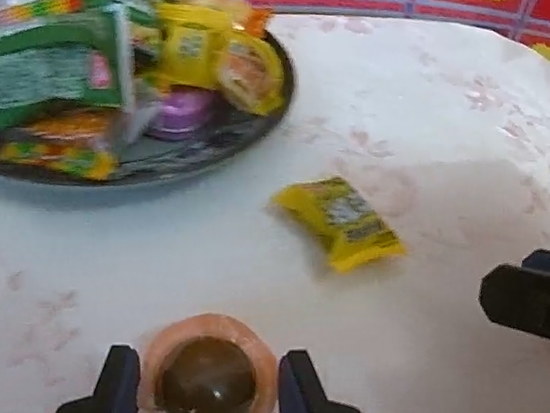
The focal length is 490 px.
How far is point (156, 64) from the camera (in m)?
0.188
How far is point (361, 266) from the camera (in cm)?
17.1
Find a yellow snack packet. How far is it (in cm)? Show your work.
Location: (342, 223)
Endpoints: (302, 183), (373, 263)
Size in the image = sqrt((373 - 302)^2 + (263 - 183)^2) = 107 px
Actual size: about 3.8 cm
Distance from the camera = focal length * actual size / size in the image = 490 * 3.8 / 107 = 17.4 cm
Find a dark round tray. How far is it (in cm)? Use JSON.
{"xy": [266, 124], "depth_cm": 19.1}
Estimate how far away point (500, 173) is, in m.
0.214
